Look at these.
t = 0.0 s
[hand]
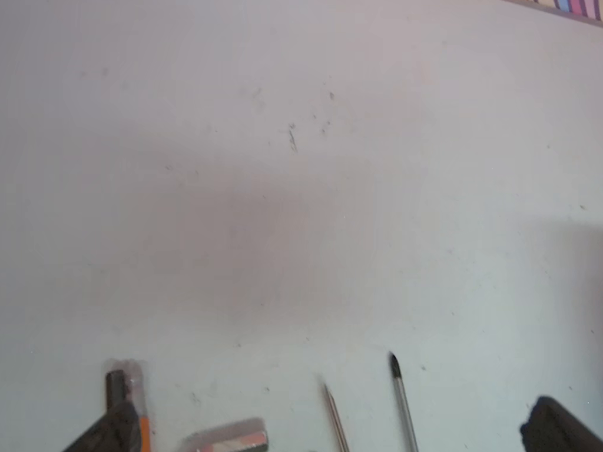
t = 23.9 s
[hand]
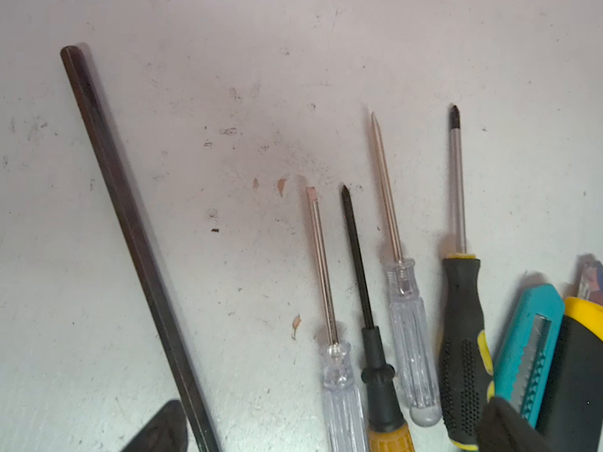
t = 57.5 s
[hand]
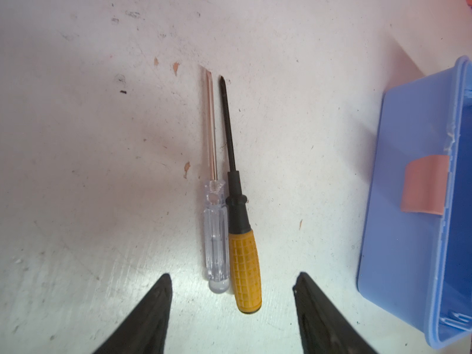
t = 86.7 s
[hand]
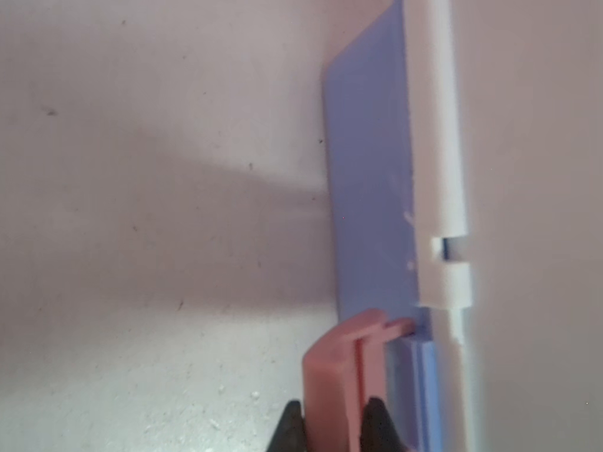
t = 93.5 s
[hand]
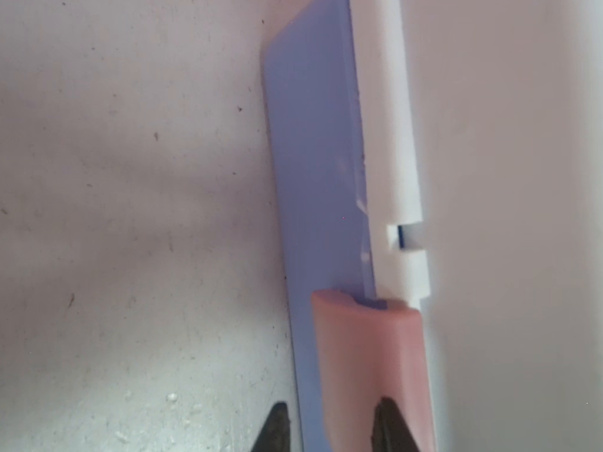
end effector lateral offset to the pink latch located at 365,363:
right by 10 mm
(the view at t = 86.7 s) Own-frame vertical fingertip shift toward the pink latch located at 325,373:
up
